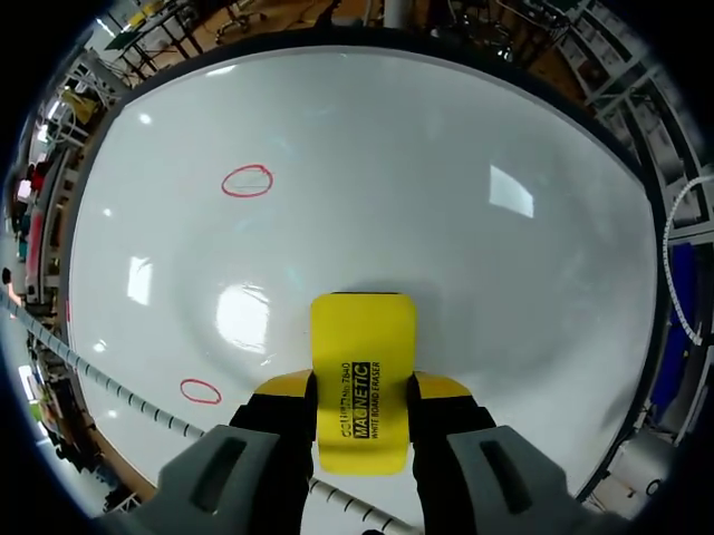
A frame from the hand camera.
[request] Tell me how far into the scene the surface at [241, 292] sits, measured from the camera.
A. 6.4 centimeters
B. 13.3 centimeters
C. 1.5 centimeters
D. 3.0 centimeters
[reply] B
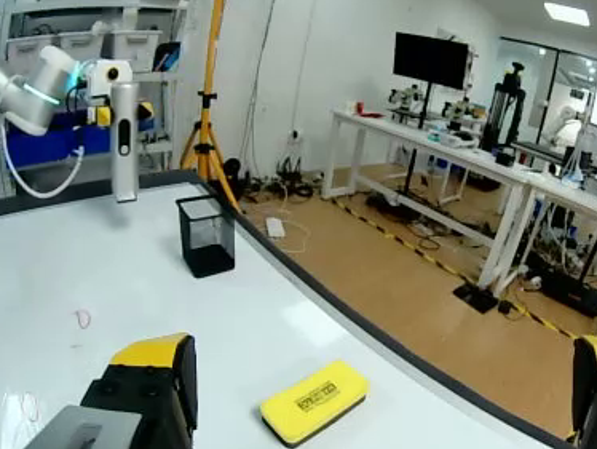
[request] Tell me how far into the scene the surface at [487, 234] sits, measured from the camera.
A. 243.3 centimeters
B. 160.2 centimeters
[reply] A
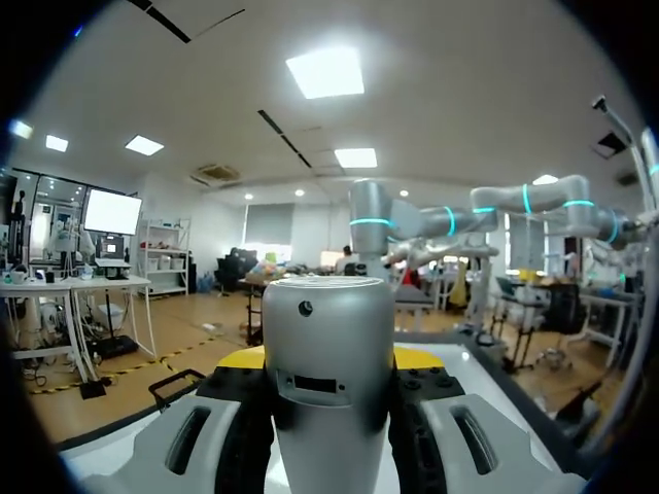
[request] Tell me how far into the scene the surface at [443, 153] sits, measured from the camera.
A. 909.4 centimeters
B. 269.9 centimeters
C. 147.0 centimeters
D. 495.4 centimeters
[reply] B
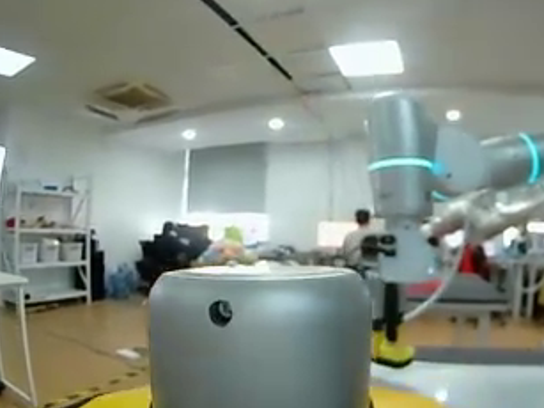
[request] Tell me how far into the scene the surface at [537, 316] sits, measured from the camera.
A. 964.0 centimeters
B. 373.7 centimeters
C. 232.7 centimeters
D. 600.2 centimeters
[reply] B
